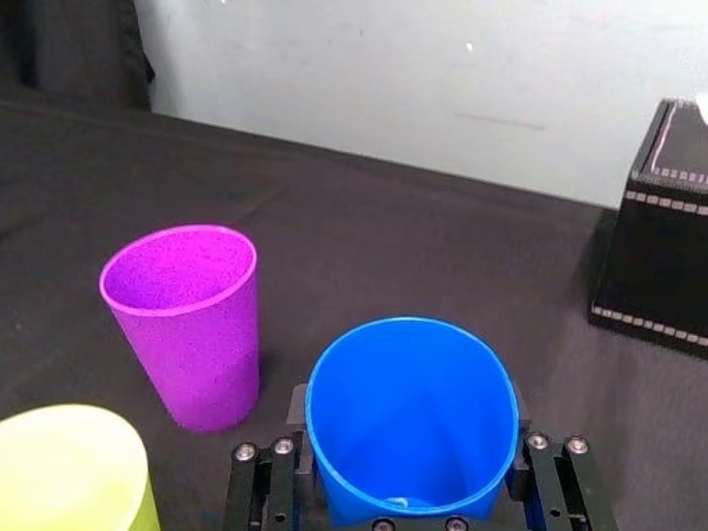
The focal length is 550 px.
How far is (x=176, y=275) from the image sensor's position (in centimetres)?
26.3

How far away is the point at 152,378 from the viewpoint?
0.241m

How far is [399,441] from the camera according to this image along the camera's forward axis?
19.6 cm

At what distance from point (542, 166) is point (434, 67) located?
19.1cm

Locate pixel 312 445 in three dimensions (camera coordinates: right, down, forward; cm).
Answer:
(-1.1, 5.0, 15.2)

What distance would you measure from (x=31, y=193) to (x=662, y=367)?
0.495 meters

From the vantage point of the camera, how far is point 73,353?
1.017 feet

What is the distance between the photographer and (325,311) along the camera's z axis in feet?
1.092

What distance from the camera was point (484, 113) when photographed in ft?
2.319

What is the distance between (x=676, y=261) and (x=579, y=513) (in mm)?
172

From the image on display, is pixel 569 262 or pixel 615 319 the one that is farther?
pixel 569 262

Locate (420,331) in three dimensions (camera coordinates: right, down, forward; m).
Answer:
(0.021, 0.021, 0.177)

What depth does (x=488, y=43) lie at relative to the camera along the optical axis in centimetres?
65.8

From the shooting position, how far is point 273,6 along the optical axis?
0.798m

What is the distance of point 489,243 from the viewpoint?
1.269ft

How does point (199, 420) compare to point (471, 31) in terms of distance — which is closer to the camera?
point (199, 420)

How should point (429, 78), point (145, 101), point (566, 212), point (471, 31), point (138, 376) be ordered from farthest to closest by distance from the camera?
point (145, 101)
point (429, 78)
point (471, 31)
point (566, 212)
point (138, 376)

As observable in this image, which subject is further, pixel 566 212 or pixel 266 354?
pixel 566 212

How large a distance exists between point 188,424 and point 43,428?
0.094 metres

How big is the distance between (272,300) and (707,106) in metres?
0.265

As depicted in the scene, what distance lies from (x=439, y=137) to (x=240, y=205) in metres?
0.400

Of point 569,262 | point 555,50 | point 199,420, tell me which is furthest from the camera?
point 555,50

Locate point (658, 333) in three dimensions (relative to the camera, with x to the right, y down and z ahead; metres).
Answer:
(0.165, 0.037, 0.291)
